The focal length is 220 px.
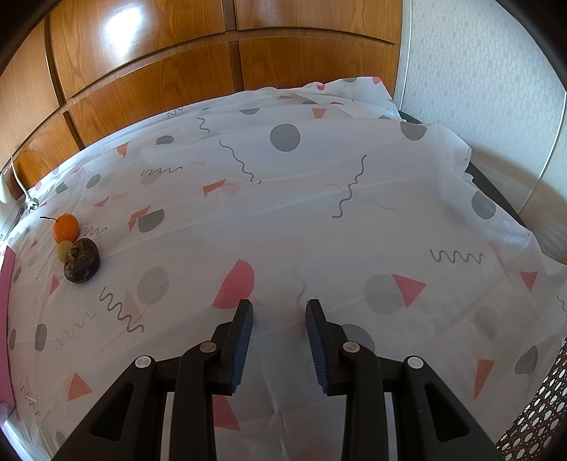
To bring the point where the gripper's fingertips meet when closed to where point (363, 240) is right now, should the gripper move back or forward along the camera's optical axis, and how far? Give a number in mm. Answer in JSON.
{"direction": "forward", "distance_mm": 25}

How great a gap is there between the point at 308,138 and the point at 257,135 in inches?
2.10

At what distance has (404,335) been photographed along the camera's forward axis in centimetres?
11.0

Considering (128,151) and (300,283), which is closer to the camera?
(300,283)

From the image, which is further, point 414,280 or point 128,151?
point 128,151

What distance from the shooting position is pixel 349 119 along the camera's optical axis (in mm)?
183

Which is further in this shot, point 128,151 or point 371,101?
point 371,101

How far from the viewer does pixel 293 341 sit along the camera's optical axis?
0.376 feet

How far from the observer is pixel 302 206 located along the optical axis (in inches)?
6.94

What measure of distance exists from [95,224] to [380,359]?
0.288m

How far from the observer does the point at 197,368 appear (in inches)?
2.50

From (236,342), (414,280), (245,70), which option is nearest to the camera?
(236,342)

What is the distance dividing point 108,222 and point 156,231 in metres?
0.081

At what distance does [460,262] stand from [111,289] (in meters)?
0.292

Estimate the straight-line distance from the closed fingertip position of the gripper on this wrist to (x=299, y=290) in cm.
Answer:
1.6

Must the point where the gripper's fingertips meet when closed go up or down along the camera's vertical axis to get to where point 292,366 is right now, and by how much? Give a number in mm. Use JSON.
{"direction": "down", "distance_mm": 28}

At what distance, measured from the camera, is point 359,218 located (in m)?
0.167

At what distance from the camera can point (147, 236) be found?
0.169m

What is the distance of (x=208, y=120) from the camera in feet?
0.849

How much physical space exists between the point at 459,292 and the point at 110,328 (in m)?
0.263

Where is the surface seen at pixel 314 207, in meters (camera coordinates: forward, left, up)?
(0.176, -0.029, 0.033)

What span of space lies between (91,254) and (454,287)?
303 millimetres

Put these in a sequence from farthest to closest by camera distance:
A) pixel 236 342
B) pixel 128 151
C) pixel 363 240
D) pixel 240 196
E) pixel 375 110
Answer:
pixel 375 110, pixel 128 151, pixel 240 196, pixel 363 240, pixel 236 342

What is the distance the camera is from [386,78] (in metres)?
0.357

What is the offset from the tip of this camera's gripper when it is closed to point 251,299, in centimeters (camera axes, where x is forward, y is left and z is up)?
(0.2, 1.8, 0.5)

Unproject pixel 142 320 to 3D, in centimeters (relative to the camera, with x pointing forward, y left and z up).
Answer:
(12.3, 9.3, -5.0)

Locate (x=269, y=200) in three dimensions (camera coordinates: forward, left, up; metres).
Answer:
(0.183, 0.008, 0.040)
